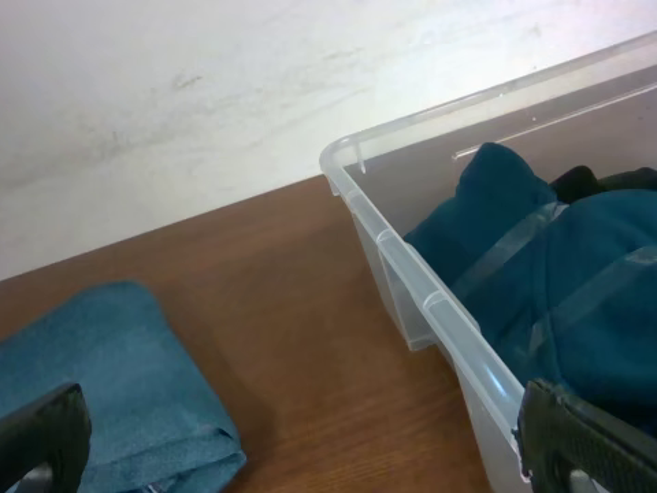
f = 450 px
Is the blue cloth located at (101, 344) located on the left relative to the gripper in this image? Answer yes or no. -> Yes
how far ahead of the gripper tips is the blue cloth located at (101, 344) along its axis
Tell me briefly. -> Roughly 19.4 cm ahead of the tips.
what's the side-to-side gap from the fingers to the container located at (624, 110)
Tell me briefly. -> About 24.0 cm right, I think.
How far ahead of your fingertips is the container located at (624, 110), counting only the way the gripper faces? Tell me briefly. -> Close to 27.5 cm.
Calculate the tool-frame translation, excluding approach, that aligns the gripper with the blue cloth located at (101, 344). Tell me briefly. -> Shift 15.4 cm left and 13.9 cm down.
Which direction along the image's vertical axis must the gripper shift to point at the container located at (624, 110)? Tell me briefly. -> The gripper should go up.
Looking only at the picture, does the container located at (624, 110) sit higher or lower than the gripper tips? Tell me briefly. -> In the picture, the container located at (624, 110) appears higher than the gripper tips.
